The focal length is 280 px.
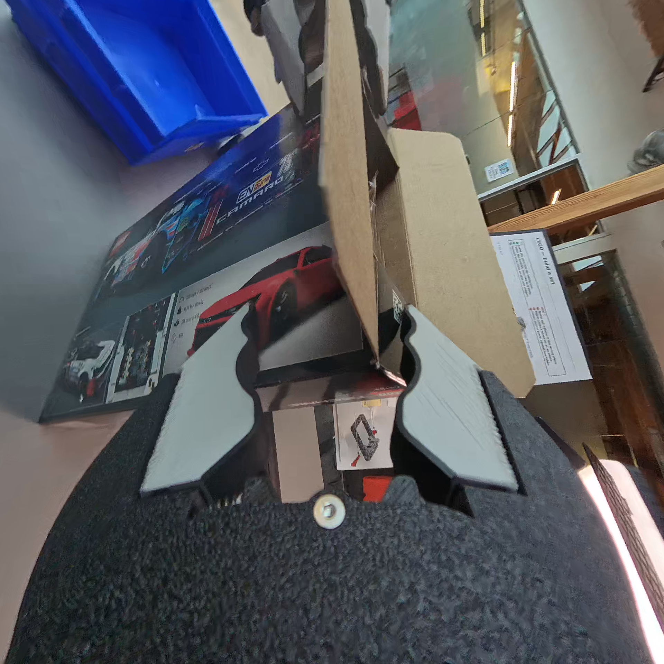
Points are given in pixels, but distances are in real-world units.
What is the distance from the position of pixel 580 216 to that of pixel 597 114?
2.165 meters

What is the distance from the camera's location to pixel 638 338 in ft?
9.473

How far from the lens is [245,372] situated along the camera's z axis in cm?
9.6

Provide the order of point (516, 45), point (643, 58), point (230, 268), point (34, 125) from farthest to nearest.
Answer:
point (516, 45) → point (643, 58) → point (34, 125) → point (230, 268)

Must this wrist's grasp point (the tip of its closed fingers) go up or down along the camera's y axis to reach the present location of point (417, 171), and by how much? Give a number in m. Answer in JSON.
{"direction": "up", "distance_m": 0.126}

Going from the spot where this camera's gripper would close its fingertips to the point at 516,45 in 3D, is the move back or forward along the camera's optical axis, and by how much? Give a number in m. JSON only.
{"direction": "forward", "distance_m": 3.457}

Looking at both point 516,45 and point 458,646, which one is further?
point 516,45

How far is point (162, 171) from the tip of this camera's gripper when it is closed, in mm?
512

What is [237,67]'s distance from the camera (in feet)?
1.758

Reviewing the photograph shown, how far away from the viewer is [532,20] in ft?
11.321

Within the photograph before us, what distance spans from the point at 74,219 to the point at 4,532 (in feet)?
1.123

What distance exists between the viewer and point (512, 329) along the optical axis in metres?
0.191

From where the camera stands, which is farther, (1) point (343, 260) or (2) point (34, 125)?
(2) point (34, 125)

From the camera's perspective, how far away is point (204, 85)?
564 millimetres

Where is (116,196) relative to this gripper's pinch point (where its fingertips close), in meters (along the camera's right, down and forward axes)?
(-0.313, -0.181, 0.251)

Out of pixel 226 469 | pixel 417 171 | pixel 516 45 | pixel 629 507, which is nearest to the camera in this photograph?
pixel 226 469

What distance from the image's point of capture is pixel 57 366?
310 millimetres

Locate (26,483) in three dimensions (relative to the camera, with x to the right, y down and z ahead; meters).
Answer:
(-0.298, 0.148, 0.271)

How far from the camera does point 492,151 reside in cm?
362.7

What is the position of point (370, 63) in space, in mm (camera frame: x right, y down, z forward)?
(29, -200, 207)

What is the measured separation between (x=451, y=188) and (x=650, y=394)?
422.0 cm

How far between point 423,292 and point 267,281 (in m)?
0.104

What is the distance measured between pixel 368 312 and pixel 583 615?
0.271 feet

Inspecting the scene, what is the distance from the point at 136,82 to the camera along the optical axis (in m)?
0.448

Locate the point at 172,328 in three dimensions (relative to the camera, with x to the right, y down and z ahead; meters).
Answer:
(-0.112, -0.003, 0.194)

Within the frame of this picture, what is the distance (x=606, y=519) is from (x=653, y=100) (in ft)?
15.404

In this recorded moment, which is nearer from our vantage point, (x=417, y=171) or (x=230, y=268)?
(x=230, y=268)
